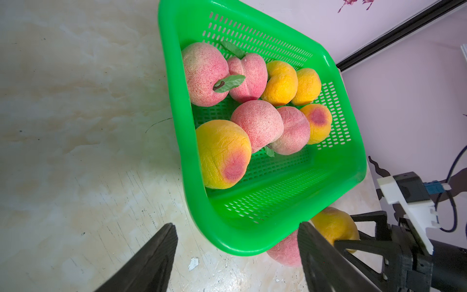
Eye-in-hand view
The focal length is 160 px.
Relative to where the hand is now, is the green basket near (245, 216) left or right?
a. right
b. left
a. right
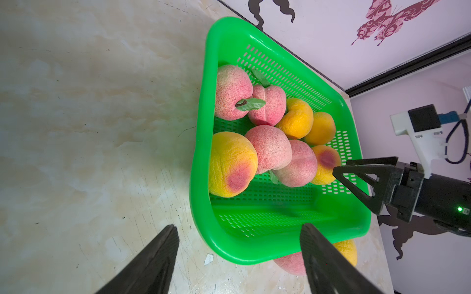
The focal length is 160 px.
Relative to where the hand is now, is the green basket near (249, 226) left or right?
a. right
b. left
a. right
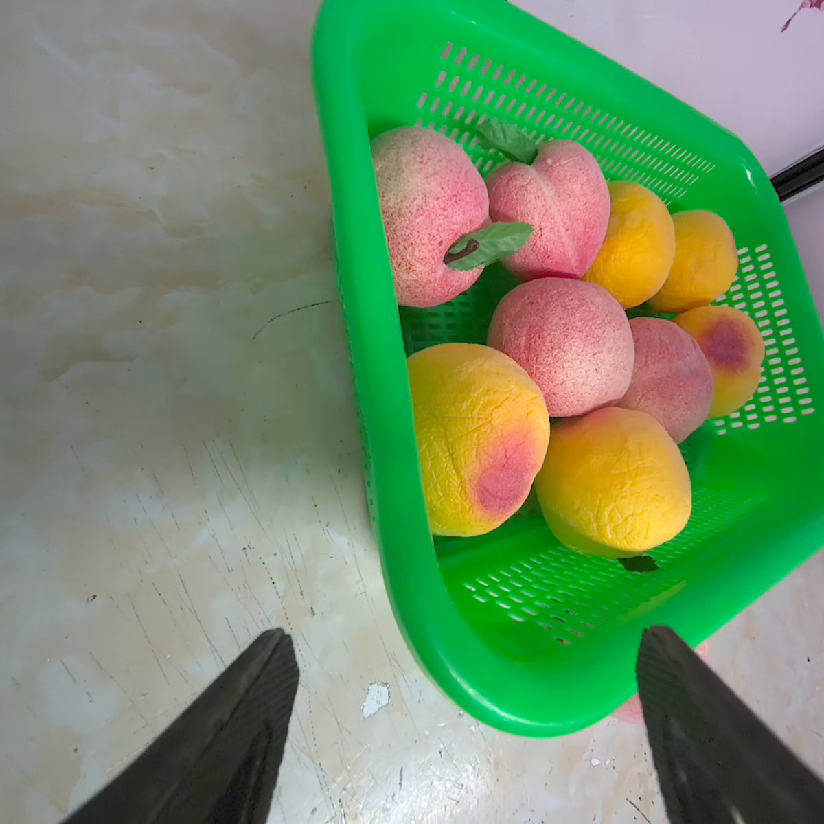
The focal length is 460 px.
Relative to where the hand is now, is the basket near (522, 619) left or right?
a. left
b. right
b. right
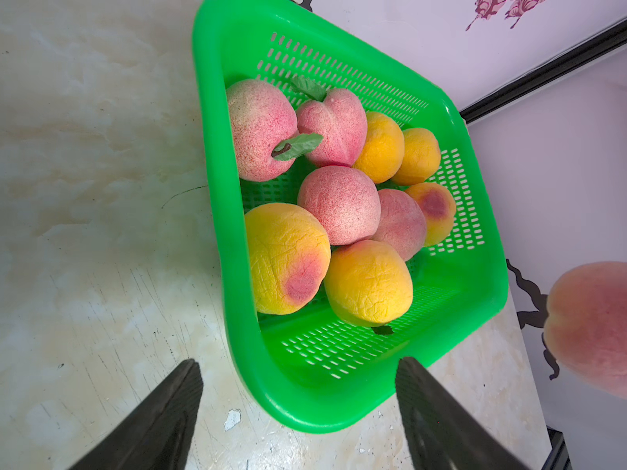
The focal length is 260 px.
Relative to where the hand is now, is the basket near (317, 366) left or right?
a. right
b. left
a. right
